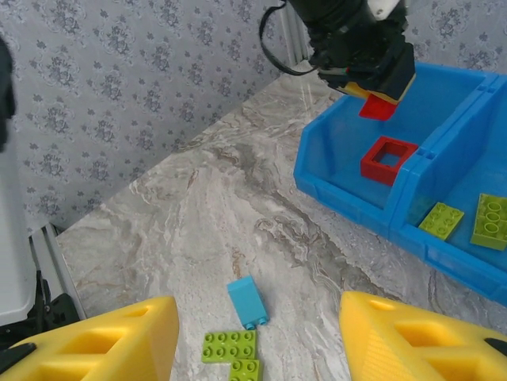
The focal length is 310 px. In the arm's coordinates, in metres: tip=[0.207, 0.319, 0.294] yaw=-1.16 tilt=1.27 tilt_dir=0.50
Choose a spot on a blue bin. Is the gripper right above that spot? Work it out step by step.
Blue bin: at (333, 167)
Where the gripper would land: below the image
Gap right in the image ≈ 0.060 m
Gap up in the image ≈ 0.330 m
Image right, in the arm's axes = (cos(yaw), sin(yaw)) = (cos(-1.16), sin(-1.16)) = (0.399, -0.917)
Image up, in the arm's axes = (-sin(yaw), cos(yaw)) = (0.917, 0.399)
Move = gap right × image right + gap up × image up = 0.060 × (0.399, -0.917) + 0.330 × (0.917, 0.399) = (0.327, 0.077) m
New position = tip + move = (0.207, 0.319) + (0.327, 0.077) = (0.534, 0.396) m
Length of the move = √(0.327² + 0.077²) = 0.336 m
Lined up (within 0.02 m)? 0.336 ≥ 0.02, so no
